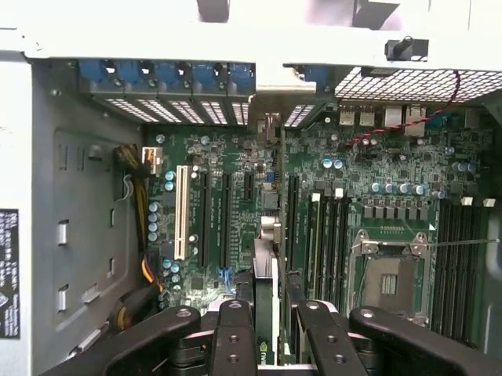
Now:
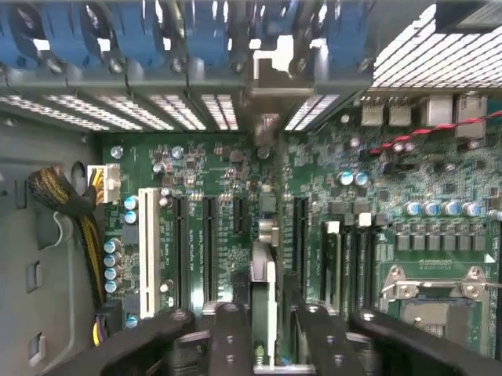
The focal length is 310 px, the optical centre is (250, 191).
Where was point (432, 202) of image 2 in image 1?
[389, 183]
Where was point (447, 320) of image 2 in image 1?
[399, 271]
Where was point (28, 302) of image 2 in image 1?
[107, 234]
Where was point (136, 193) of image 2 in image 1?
[174, 169]
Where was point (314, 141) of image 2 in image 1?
[305, 135]
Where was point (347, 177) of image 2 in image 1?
[328, 162]
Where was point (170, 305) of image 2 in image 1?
[195, 253]
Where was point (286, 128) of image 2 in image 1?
[285, 125]
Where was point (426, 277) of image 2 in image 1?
[384, 239]
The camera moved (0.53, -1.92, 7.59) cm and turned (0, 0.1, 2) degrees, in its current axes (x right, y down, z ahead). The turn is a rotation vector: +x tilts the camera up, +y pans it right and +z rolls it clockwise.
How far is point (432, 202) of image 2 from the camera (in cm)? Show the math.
Same point in image 1: (389, 183)
Lens distortion: small
Without the rotation = (389, 183) rotated by (0, -0.1, -2) degrees = (388, 178)
Parallax in x = 388 − 432 = -44 px
Pixels from centre = 388 − 250 = 138 px
Depth = (focal length × move right − pixels from centre × move ahead) ÷ parallax = (310 × 0.53 − 138 × 7.59) ÷ (-44) = (164.3 − 1047.42) ÷ (-44) = -883.12 ÷ (-44) = 20.1 cm
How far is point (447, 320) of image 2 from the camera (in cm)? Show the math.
Same point in image 1: (399, 271)
Lens distortion: small
Without the rotation = (399, 271) rotated by (0, -0.1, -2) degrees = (401, 266)
Parallax in y = 266 − 320 = -54 px
Pixels from centre = 266 − 191 = 75 px
Depth = (focal length × move down − pixels from centre × move ahead) ÷ parallax = (310 × (-1.92) − 75 × 7.59) ÷ (-54) = (-595.2 − 569.25) ÷ (-54) = -1164.45 ÷ (-54) = 21.6 cm
